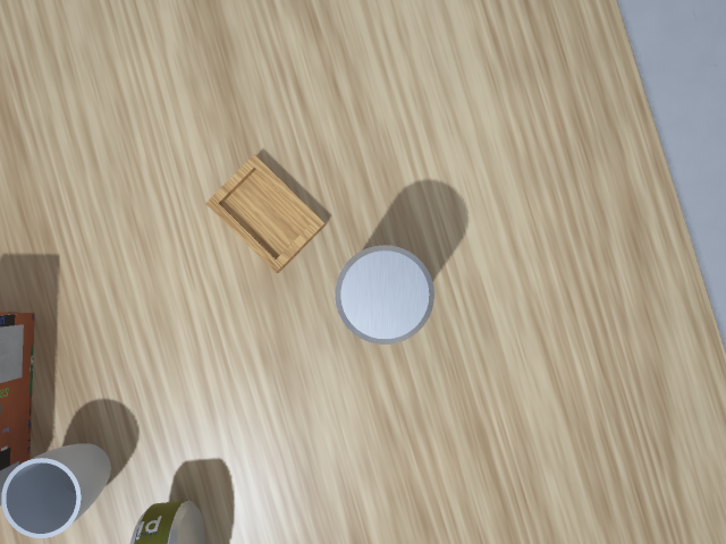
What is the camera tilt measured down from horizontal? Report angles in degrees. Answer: 88 deg.
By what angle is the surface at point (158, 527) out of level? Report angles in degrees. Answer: 57 deg.
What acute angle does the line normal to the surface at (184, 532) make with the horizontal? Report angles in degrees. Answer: 0 deg.
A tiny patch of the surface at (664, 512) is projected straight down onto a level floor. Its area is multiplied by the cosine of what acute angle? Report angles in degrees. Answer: 0 deg.
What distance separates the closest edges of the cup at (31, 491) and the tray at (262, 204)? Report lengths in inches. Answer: 8 inches.
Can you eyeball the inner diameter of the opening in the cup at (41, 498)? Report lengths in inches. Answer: 2 inches.
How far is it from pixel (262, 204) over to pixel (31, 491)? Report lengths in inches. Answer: 12 inches.
